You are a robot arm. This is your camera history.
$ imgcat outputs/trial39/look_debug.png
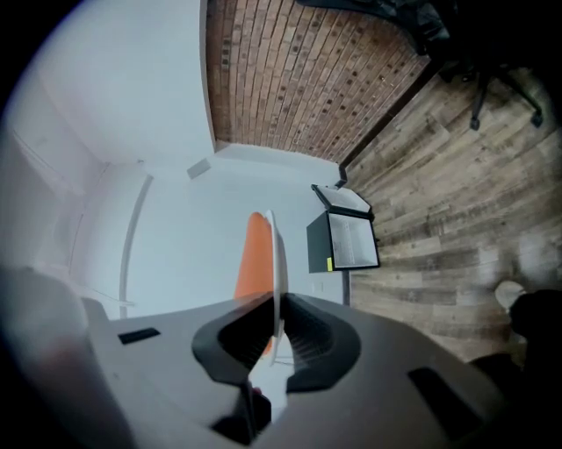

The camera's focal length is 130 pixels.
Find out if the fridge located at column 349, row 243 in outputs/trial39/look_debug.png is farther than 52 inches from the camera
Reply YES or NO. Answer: NO
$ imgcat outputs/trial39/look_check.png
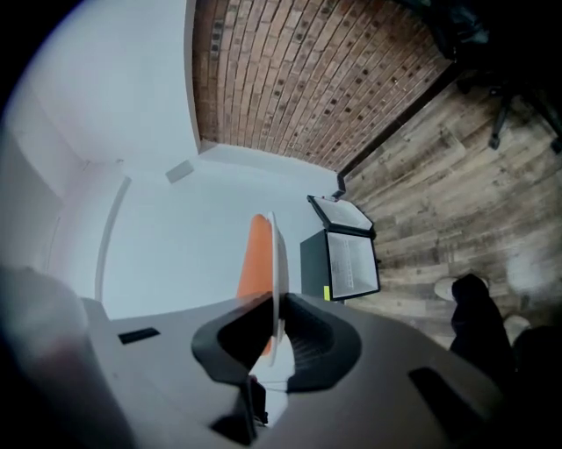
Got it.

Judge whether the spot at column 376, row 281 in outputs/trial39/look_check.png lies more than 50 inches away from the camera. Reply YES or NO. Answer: NO
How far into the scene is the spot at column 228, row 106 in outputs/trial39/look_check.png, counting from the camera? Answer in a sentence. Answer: The spot at column 228, row 106 in outputs/trial39/look_check.png sits about 25.5 inches away.
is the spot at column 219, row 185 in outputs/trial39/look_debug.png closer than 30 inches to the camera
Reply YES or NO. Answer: NO
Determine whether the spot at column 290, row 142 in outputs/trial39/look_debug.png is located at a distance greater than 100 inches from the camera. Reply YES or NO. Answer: NO
